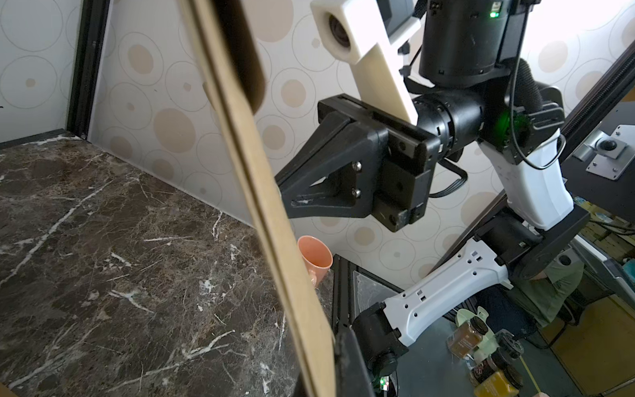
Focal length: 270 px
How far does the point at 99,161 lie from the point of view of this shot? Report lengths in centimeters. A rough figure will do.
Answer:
63 cm
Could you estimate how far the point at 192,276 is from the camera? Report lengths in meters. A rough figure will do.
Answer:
0.51 m
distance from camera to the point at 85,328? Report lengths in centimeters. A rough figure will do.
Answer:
38 cm
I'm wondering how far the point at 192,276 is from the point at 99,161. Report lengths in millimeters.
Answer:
352 mm
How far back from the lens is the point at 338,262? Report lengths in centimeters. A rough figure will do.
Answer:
77 cm
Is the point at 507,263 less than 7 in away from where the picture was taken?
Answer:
no
